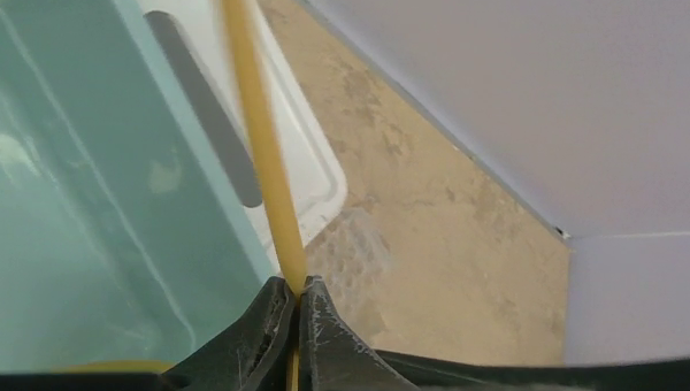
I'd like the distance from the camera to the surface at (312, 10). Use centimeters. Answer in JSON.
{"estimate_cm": 50.8}

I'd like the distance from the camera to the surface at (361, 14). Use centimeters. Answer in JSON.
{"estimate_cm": 52.3}

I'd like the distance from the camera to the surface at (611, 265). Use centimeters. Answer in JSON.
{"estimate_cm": 90.2}

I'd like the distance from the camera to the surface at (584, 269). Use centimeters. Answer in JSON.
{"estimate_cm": 92.6}

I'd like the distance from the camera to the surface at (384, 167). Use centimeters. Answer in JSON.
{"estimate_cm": 56.7}

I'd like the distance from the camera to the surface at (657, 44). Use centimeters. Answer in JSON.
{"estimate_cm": 47.4}

